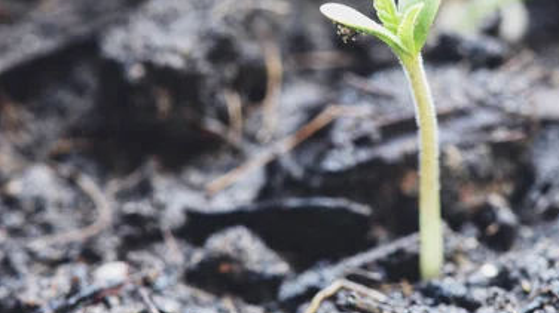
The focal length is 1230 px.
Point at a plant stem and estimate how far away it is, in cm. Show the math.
Pixel: (427, 169)
Edges: (418, 54), (433, 276)
Apparent size = sqrt((433 - 418)**2 + (276 - 54)**2) = 223 px
Actual size ~ 3.6 cm
Distance = focal length * actual size / apparent size = 1230 * 3.6 / 223 = 19.9 cm
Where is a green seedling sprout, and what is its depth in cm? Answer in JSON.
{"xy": [408, 51], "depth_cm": 18.3}
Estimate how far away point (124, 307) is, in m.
0.201
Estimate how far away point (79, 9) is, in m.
0.262
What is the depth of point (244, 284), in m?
0.211
